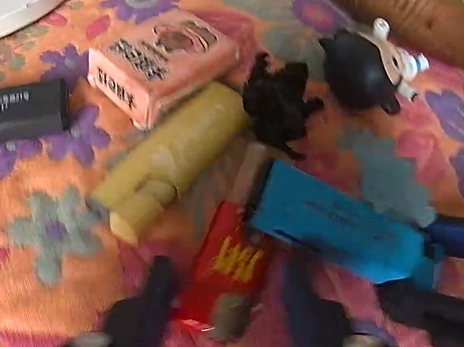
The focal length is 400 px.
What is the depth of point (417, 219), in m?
0.145
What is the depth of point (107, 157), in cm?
14.6
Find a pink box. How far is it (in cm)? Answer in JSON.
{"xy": [170, 56], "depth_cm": 15.9}
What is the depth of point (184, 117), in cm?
15.2
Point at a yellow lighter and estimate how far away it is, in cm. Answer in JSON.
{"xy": [163, 165], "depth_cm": 13.6}
